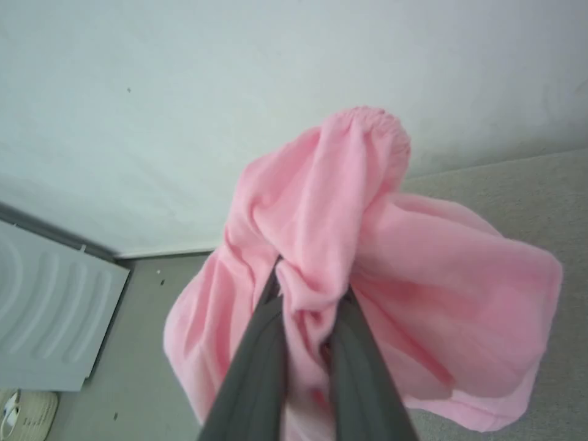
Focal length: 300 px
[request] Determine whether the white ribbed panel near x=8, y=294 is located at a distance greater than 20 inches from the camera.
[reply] Yes.
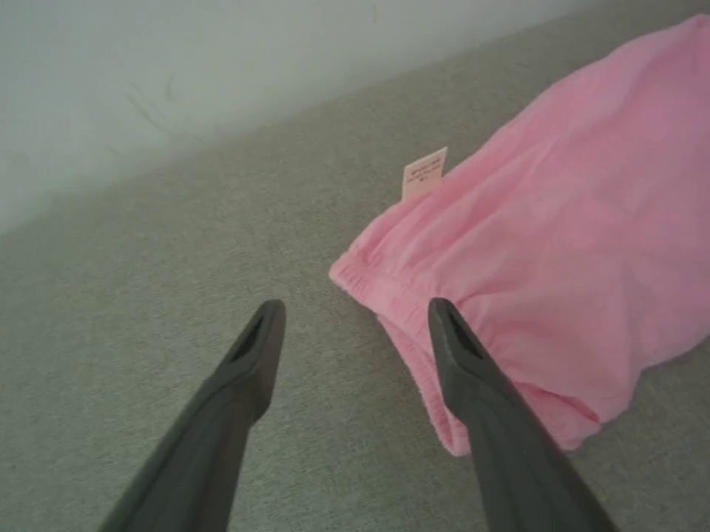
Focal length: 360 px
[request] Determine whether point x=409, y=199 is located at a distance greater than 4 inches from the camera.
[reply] Yes.
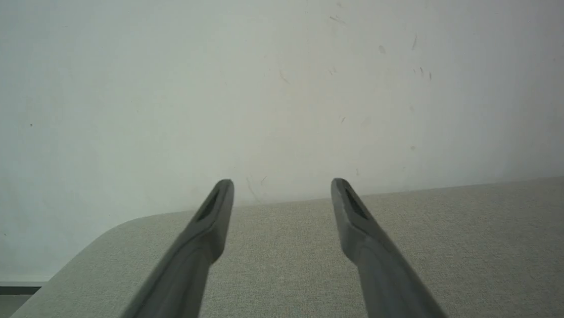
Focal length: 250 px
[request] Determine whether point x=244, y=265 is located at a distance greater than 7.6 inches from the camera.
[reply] Yes.
